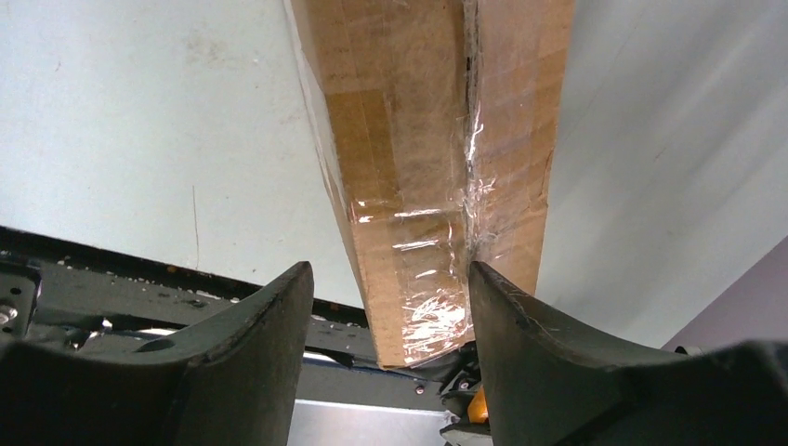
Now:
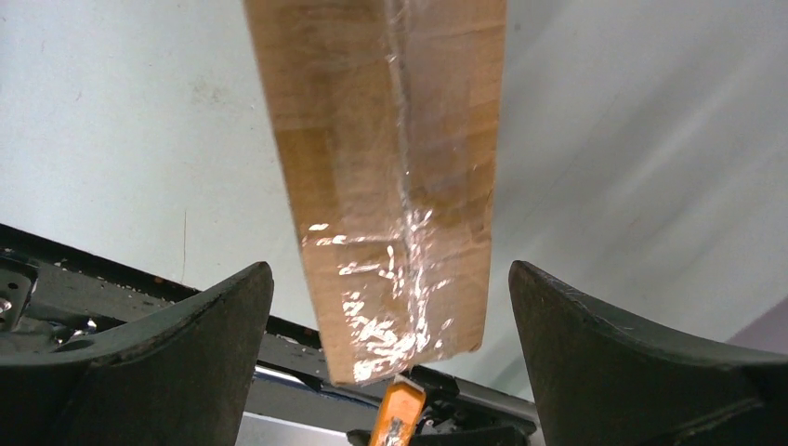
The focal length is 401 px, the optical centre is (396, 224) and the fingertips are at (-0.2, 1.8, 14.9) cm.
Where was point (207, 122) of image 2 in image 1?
[207, 84]
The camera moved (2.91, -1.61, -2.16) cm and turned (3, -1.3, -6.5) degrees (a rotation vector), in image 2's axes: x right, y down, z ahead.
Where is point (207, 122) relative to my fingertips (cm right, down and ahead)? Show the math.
Same point in image 1: (207, 84)
Lens distortion: small
Without the rotation = (207, 84) rotated by (-3, 1.3, 6.5) degrees = (237, 89)
Disparity in y = 89 − 122 = -33 px
Pixels from centre = 89 − 224 = -135 px
Depth = (focal length × move down − pixels from centre × move ahead) / disparity = (401 × (-1.61) − (-135) × (-2.16)) / (-33) = (-645.61 − 291.6) / (-33) = -937.21 / (-33) = 28.4 cm
Right of the camera = (x − centre x) × depth / focal length = (207 − 396) × 28.4 / 401 = -13.4 cm
Down from the camera = (y − centre y) × depth / focal length = (122 − 224) × 28.4 / 401 = -7.2 cm
Offset = (right, down, depth) − fingertips = (-13.4, -7.2, 28.4) − (-0.2, 1.8, 14.9) = (-13.2, -9.0, 13.5) cm
Between the fingers? no
